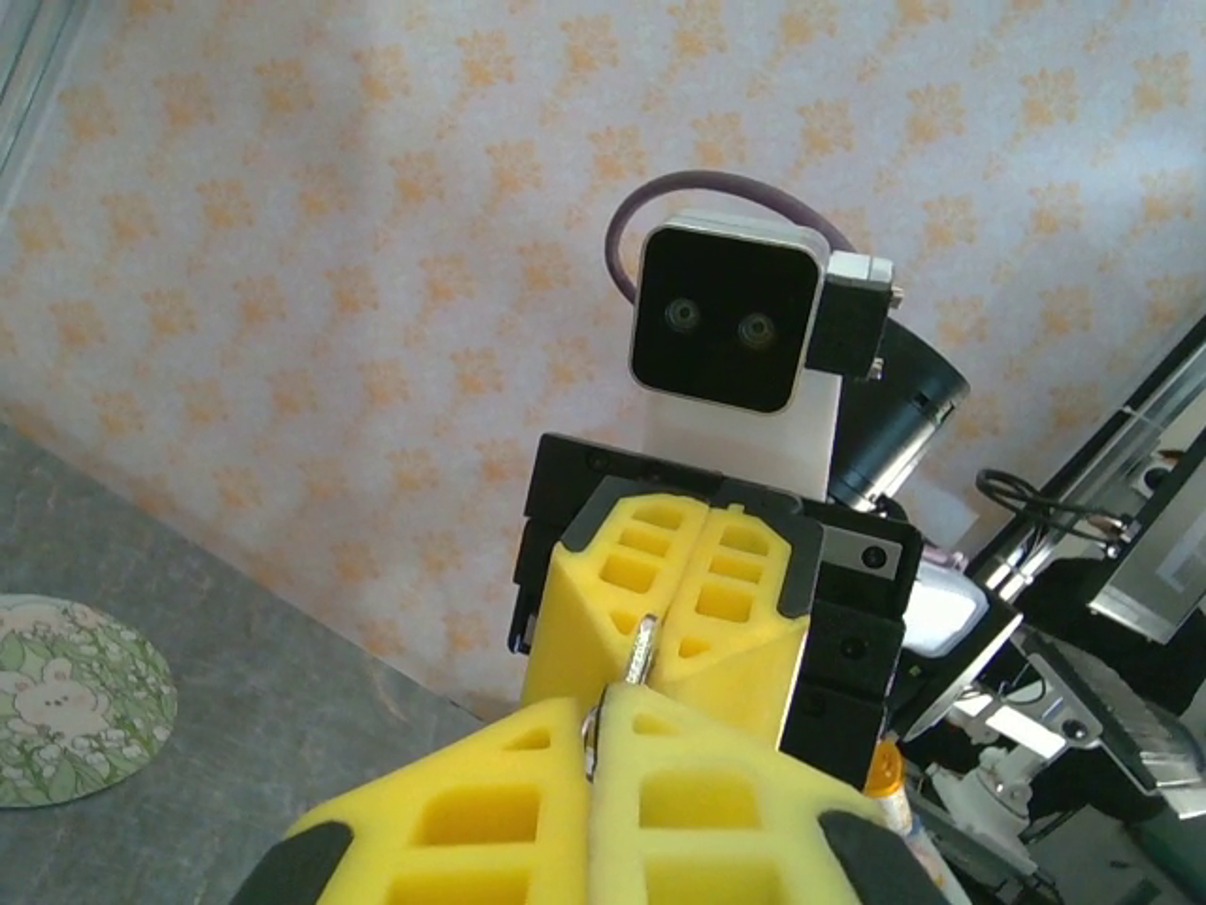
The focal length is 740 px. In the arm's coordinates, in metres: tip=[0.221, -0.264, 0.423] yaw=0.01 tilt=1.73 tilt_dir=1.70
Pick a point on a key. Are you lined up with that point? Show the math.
Key: pixel (645, 649)
Where the gripper would land if lowered vertically: below the picture
Error right in the picture ≈ 0.007 m
Error up in the picture ≈ 0.027 m
Picture right, in the arm's axes = (cos(yaw), sin(yaw)) = (cos(0.01), sin(0.01)) = (1.000, 0.010)
Picture up, in the arm's axes = (-sin(yaw), cos(yaw)) = (-0.010, 1.000)
Move = error right × picture right + error up × picture up = 0.007 × (1.000, 0.010) + 0.027 × (-0.010, 1.000) = (0.007, 0.027) m
Target = tip + move = (0.221, -0.264) + (0.007, 0.027) = (0.228, -0.237) m
Distance to move = √(0.007² + 0.027²) = 0.028 m
Lined up (within 0.02 m)? 0.028 ≥ 0.02, so no
